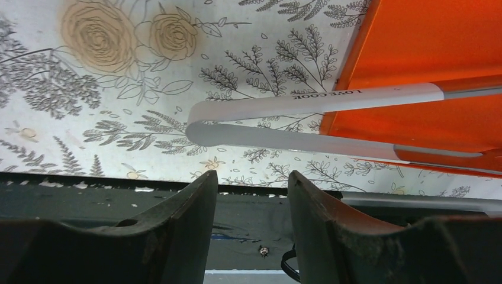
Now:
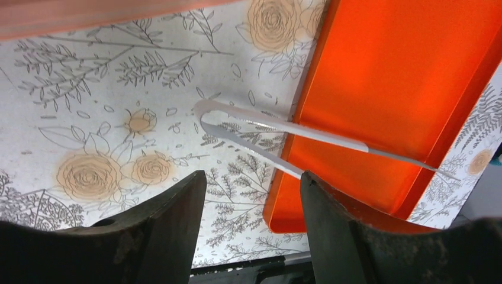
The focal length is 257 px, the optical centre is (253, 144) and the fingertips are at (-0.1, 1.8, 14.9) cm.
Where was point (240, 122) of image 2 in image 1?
out of view
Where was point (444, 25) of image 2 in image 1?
out of view
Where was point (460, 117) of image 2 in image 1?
out of view
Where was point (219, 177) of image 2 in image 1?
[263, 61]
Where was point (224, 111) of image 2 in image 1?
out of view
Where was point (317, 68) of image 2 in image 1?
out of view
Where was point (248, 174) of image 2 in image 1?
[305, 63]
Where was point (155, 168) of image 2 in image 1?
[178, 36]
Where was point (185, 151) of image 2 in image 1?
[218, 12]
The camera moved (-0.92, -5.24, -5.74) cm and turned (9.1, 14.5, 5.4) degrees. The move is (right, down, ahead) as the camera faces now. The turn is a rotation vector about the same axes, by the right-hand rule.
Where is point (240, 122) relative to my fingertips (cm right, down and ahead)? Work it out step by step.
Match in image 1: out of view, so can't triangulate
Depth by eye ≈ 20.3 cm
Right of the camera = (x - centre x) · depth / focal length = (240 - 253) · 20.3 / 257 = -1.0 cm
Down from the camera = (y - centre y) · depth / focal length = (122 - 144) · 20.3 / 257 = -1.7 cm
From the fingertips = (right, down, depth) - fingertips = (-1.0, -1.7, 20.3) - (-0.1, 1.8, 14.9) = (-0.9, -3.5, 5.4) cm
Between the fingers? no
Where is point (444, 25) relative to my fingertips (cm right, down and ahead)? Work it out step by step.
Match in image 1: out of view, so can't triangulate
Depth by eye ≈ 22.9 cm
Right of the camera ≈ 17.3 cm
Down from the camera ≈ -10.8 cm
From the fingertips = (right, down, depth) - fingertips = (17.3, -10.8, 22.9) - (-0.1, 1.8, 14.9) = (17.4, -12.6, 8.0) cm
Between the fingers? no
